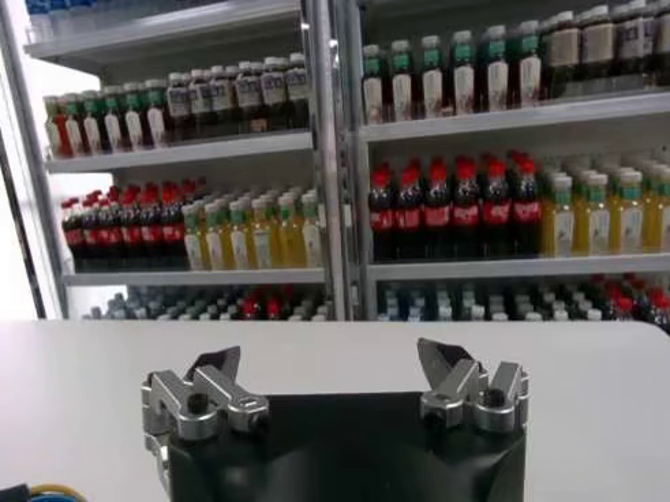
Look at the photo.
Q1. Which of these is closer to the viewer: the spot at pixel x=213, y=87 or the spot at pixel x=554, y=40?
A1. spot at pixel x=554, y=40

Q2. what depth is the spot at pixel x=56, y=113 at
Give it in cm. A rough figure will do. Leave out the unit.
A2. 132

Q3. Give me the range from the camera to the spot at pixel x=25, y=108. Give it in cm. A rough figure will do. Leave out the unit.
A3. 197

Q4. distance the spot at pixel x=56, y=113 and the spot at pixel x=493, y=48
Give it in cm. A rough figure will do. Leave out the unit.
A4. 125

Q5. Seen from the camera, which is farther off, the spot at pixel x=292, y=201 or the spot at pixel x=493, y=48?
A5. spot at pixel x=292, y=201

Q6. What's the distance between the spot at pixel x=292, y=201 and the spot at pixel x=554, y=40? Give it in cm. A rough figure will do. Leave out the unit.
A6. 73

